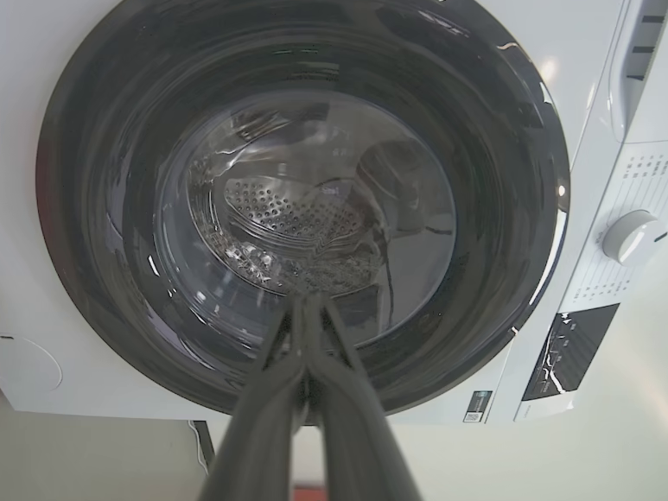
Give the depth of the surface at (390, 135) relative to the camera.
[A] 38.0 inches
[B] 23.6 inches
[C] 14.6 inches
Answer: C
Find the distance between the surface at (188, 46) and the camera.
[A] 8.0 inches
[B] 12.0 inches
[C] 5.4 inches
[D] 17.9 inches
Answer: B
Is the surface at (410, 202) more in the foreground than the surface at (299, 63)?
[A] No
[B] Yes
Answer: A
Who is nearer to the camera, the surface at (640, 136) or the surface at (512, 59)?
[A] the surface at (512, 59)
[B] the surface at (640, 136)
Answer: A
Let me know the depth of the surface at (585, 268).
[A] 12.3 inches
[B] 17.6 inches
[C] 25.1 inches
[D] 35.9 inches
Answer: B
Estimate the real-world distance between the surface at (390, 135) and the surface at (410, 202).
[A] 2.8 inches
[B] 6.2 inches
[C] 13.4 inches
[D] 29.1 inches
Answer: A
